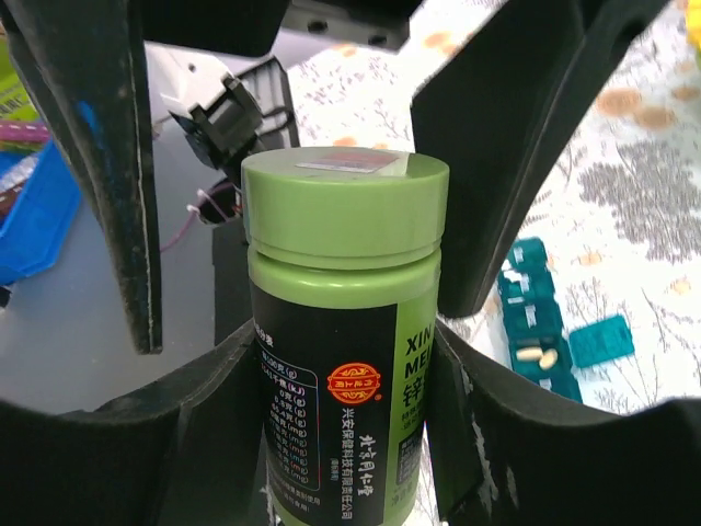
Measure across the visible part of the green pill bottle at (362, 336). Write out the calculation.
Real size: about 4.4 cm
Edges: (256, 336), (432, 336)
Apparent size = 432 - 256 = 176 px
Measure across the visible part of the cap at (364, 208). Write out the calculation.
Real size: about 4.5 cm
Edges: (244, 208), (445, 208)
Apparent size = 445 - 244 = 201 px
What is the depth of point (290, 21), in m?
0.117
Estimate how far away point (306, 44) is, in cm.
73.4
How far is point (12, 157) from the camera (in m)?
0.825
